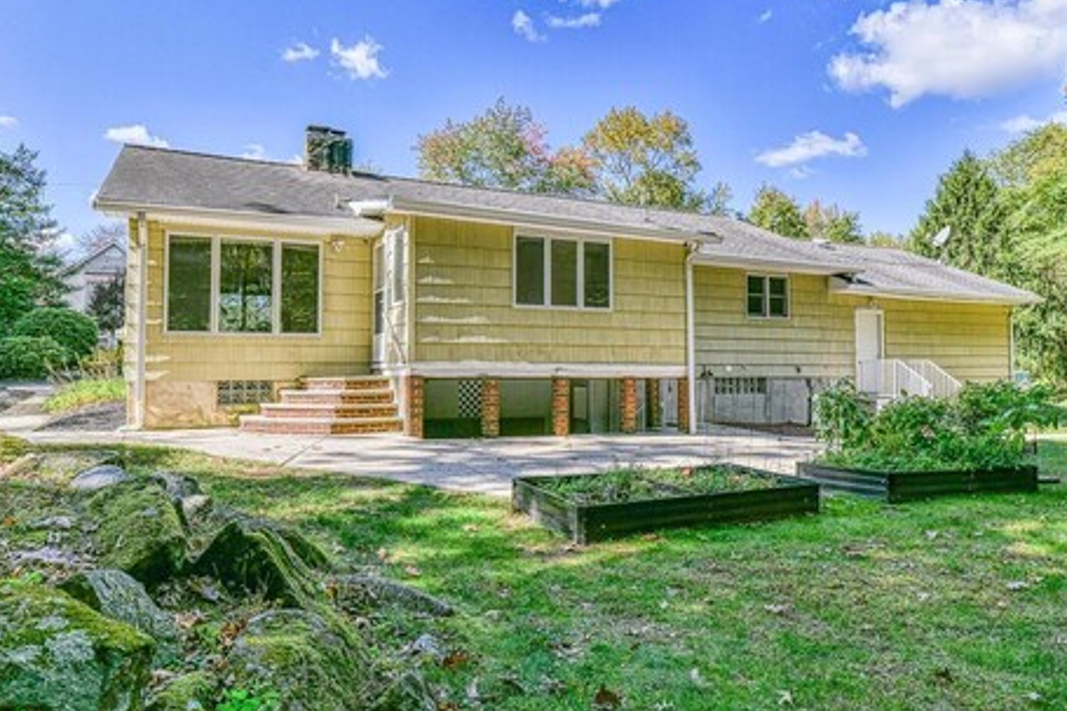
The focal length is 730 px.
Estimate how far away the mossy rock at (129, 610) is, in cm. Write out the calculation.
Edge pixels: (72, 573), (181, 660)
Actual span ≈ 41.4 cm
Span in the image = √((181 - 72)² + (660 - 573)²) = 139 px
Depth = focal length · actual span / span in the image = 730 · 41.4 / 139 = 217.4 cm
